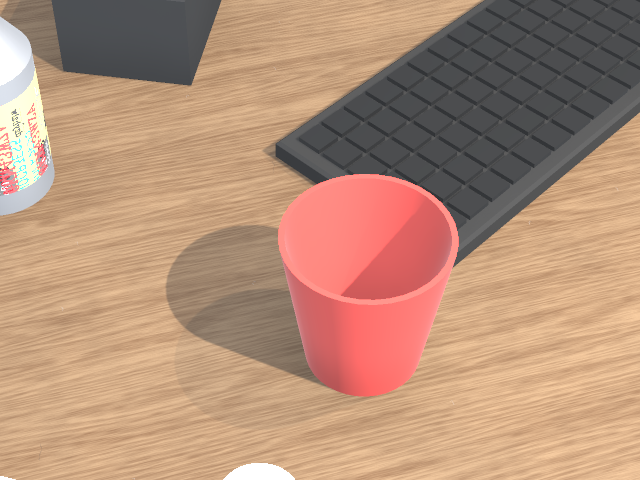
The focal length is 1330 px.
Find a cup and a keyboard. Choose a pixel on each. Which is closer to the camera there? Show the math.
Cup: pixel (366, 261), depth: about 67.4 cm
Keyboard: pixel (486, 108), depth: about 78.1 cm
Compare the depths: 67.4 < 78.1
Answer: cup
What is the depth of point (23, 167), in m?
0.724
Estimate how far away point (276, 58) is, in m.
0.838
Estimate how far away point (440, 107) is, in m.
0.781
